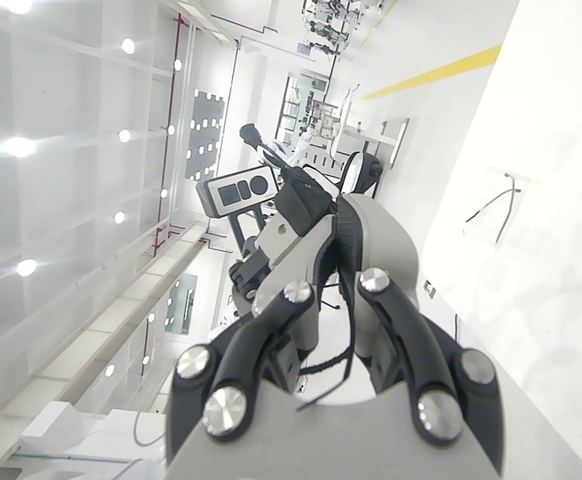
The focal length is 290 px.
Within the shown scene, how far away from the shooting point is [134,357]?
24.059 ft

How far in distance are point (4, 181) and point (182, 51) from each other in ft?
15.008

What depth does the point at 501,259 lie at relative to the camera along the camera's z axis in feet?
1.000

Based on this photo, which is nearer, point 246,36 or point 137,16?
point 137,16

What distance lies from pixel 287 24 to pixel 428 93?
237.38 inches

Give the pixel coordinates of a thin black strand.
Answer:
(350, 336)

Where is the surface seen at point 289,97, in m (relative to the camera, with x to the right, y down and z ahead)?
(0.005, -3.582, 6.795)

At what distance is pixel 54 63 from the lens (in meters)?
4.449

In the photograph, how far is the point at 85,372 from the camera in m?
5.550

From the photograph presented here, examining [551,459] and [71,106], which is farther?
[71,106]

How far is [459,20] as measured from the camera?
1.819 m

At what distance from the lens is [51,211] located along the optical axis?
496.9 cm

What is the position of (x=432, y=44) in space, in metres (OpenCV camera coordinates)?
(1.279, -1.771, 2.207)

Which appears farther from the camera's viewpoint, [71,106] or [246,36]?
[246,36]

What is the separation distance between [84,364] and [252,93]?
6319 millimetres

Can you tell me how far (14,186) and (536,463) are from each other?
19.258ft

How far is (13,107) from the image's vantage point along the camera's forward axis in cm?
415.6

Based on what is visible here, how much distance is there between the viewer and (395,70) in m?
3.093
